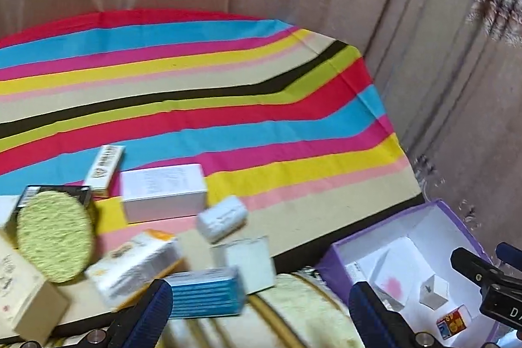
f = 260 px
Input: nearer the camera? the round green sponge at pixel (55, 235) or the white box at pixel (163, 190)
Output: The round green sponge.
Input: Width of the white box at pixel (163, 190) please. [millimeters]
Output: Around 52 mm, I'd say.
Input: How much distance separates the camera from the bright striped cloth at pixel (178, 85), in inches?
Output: Somewhere near 18.4 in.
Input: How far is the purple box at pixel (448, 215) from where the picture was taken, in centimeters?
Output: Looks like 39.1 cm.
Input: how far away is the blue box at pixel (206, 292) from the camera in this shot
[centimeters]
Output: 16.8 cm.
